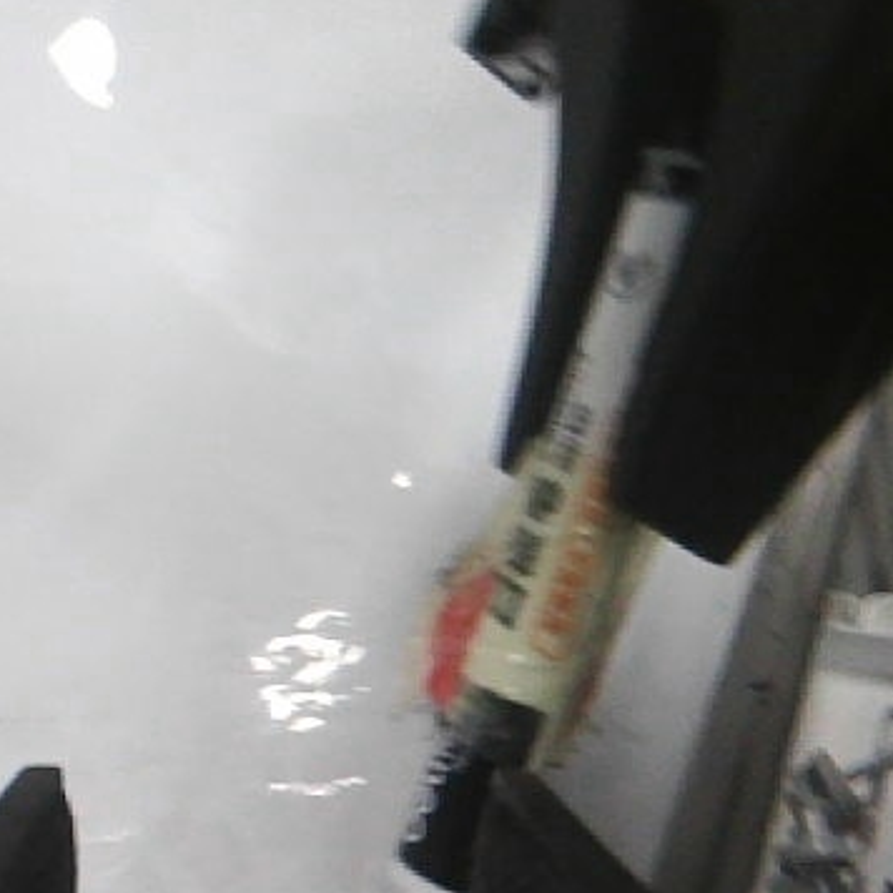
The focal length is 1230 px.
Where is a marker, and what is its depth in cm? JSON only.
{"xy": [563, 548], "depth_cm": 15.8}
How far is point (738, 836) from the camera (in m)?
0.273
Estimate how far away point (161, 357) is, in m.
0.283
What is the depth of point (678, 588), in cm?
31.4
